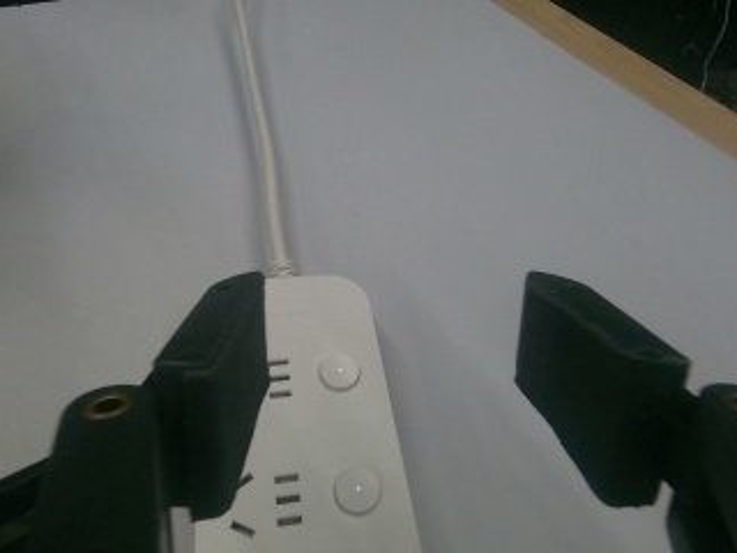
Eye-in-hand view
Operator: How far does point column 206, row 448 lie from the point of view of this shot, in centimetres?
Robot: It's roughly 6.9 centimetres from the lens.
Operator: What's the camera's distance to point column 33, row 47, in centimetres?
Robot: About 34.4 centimetres.
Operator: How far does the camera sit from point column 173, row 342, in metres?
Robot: 0.073 metres, roughly.
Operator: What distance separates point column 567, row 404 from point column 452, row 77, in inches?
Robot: About 13.5 inches apart.
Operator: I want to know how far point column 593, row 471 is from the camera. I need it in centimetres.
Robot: I'd estimate 8.0 centimetres.
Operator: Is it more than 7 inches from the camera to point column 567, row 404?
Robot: no
